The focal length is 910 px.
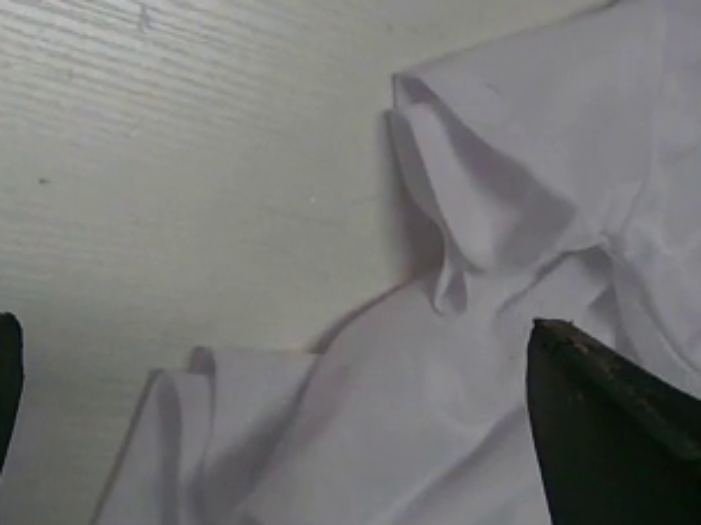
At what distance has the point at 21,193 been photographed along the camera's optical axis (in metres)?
0.237

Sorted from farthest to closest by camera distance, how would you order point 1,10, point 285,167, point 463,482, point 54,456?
point 463,482 → point 285,167 → point 54,456 → point 1,10

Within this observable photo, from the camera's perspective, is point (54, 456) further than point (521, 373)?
No

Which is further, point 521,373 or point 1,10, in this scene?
point 521,373

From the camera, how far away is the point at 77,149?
242 mm

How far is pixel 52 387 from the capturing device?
24.9cm

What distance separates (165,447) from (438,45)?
6.00 inches

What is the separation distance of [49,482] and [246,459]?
6.0cm

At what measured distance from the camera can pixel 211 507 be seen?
28.0cm

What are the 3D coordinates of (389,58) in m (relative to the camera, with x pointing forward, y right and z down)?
(0.286, 0.012, -0.064)

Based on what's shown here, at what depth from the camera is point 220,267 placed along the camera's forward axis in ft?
0.880

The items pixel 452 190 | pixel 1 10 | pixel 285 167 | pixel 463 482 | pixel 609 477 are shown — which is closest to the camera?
pixel 609 477

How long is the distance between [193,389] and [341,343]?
0.051 metres

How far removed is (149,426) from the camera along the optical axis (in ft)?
0.870

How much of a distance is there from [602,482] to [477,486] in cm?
22.3

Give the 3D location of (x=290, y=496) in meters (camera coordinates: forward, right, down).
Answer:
(0.279, -0.019, 0.071)

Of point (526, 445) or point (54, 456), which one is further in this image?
point (526, 445)

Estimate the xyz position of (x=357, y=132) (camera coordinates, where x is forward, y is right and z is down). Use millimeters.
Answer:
(284, 2, -41)

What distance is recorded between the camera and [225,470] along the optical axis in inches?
11.01

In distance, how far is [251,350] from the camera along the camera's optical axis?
0.911 feet

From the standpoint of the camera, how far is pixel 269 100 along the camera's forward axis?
0.268m

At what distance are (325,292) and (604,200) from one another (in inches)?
3.85

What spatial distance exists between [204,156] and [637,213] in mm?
150
